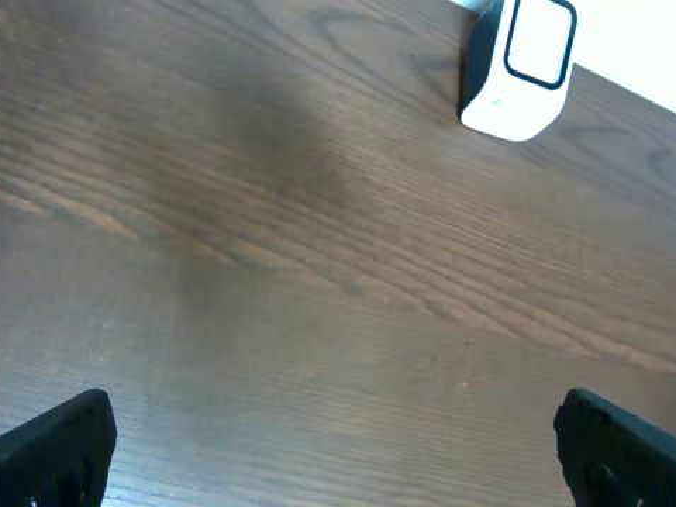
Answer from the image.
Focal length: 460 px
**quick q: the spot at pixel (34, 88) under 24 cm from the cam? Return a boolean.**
False

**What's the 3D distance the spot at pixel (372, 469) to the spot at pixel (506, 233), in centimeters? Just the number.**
25.6

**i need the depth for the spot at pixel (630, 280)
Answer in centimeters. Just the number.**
50.4

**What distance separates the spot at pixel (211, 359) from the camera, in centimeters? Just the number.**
33.2

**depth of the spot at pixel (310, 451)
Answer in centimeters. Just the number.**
34.2

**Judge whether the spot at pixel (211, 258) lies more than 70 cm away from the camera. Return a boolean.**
False

